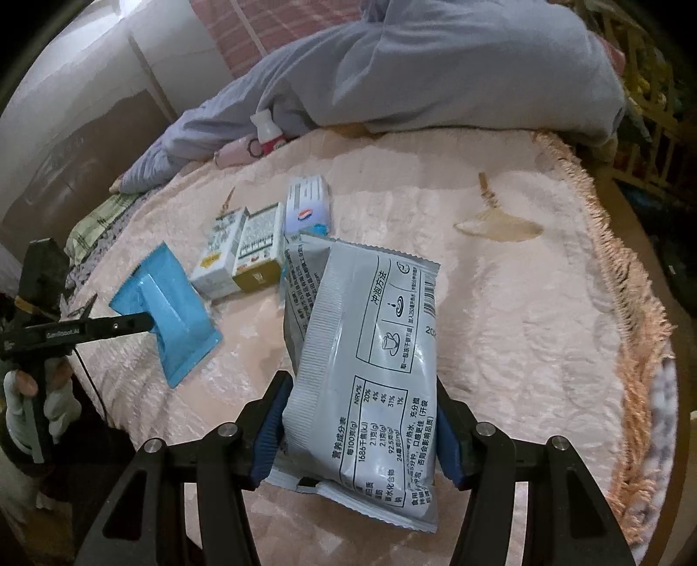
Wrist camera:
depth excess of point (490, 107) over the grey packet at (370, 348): 10.3 cm
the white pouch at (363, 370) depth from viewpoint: 8.4 cm
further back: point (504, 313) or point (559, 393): point (504, 313)
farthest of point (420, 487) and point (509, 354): point (509, 354)
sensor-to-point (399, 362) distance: 8.7 cm
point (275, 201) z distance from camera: 34.5 cm
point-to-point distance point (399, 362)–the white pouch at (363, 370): 1.2 cm
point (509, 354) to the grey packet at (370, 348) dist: 9.0 cm
